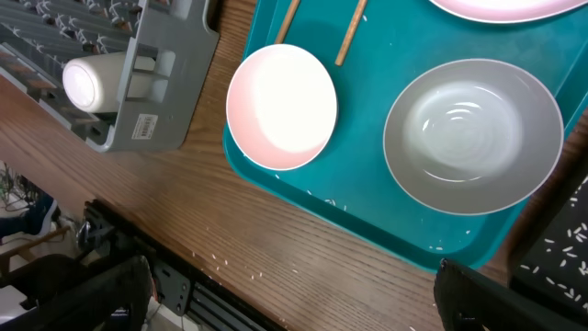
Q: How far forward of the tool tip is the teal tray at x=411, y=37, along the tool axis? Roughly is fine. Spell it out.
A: Two hundred twenty-five millimetres
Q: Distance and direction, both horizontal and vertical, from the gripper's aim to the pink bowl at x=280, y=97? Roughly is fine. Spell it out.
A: Left thirteen millimetres and up five millimetres
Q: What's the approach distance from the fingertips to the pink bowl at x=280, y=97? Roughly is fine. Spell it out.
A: Two hundred forty-one millimetres
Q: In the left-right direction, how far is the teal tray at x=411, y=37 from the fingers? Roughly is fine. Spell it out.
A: Right one hundred eight millimetres
